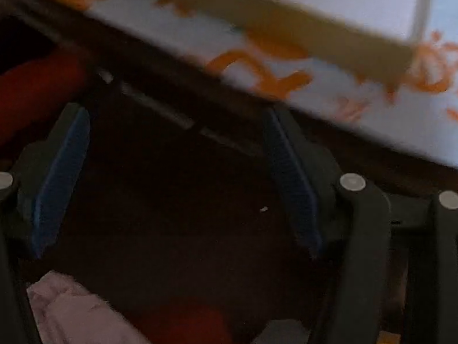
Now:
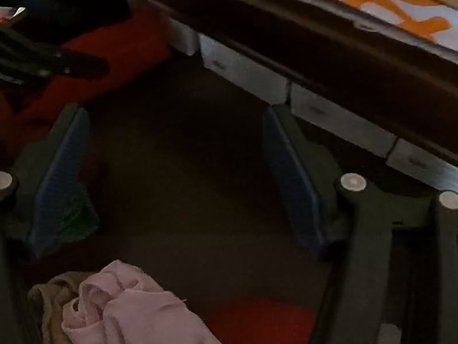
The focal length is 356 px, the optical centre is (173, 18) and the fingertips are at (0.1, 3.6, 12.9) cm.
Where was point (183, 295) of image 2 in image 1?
[106, 297]
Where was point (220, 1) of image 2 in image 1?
[114, 53]
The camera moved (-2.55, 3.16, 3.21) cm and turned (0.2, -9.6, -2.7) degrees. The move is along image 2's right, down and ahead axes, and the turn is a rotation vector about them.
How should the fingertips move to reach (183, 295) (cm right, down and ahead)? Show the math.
In image 1: (106, 297)
Lens distortion: too large to triangulate
Depth ≈ 17.8 cm
Right of the camera ≈ 0.6 cm
Down from the camera ≈ 17.8 cm
From the fingertips = (right, down, depth) - fingertips = (0.6, 17.8, 17.8) - (0.1, 3.6, 12.9) = (0.5, 14.2, 4.9) cm
Between the fingers? no
